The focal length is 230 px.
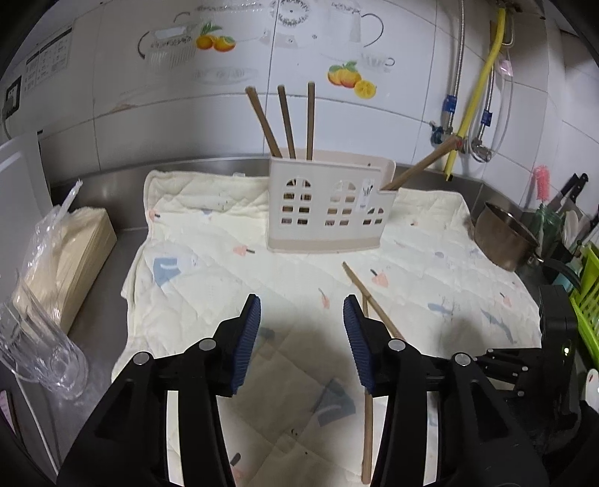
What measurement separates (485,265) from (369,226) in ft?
0.969

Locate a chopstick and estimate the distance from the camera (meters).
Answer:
(374,303), 0.280 meters

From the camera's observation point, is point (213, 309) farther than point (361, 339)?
Yes

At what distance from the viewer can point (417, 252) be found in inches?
15.19

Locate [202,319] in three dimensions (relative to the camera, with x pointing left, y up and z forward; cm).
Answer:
(11.1, -8.6, 23.1)

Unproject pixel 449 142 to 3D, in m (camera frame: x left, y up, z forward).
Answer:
(-0.193, 0.129, 0.234)

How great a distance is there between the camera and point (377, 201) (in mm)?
322

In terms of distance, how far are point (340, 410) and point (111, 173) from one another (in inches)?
18.92

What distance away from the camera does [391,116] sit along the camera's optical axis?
1.274 ft

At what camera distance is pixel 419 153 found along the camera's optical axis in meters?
0.452

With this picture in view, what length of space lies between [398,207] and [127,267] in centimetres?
53.1

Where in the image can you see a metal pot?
(505, 239)

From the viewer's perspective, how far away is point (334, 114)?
36.7 cm

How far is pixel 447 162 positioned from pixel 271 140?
473 mm

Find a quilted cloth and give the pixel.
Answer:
[209, 224]

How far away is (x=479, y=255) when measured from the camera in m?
0.397

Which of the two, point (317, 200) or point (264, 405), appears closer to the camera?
point (264, 405)

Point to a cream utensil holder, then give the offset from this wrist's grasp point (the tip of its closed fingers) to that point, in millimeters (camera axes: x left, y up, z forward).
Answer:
(329, 210), offset (-38, 79, 183)

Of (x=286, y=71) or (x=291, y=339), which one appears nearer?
(x=291, y=339)

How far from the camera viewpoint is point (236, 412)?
0.156 metres

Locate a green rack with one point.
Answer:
(587, 296)

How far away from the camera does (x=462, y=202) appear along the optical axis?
524 mm
